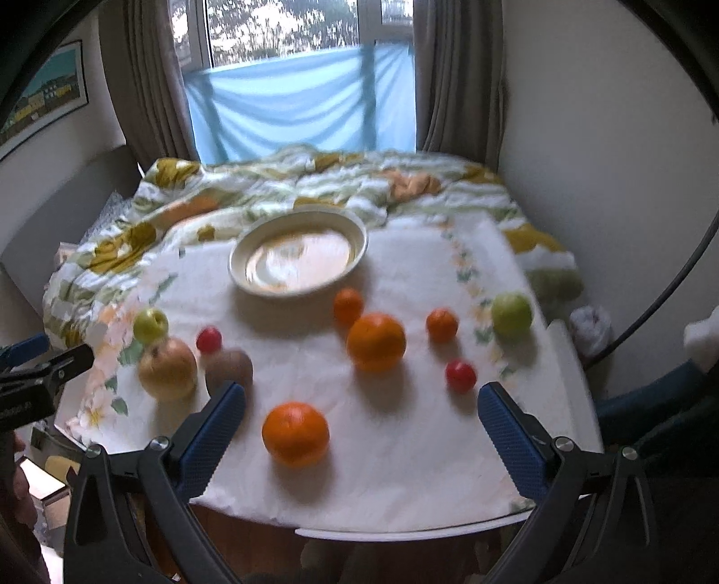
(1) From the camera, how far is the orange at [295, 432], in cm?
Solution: 19.5
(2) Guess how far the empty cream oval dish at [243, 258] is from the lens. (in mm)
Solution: 386
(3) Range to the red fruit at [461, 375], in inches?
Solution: 9.6
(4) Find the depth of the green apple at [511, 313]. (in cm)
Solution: 26.7
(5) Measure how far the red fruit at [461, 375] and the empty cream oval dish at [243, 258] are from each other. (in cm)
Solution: 33.5
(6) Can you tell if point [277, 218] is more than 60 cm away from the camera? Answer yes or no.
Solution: No.
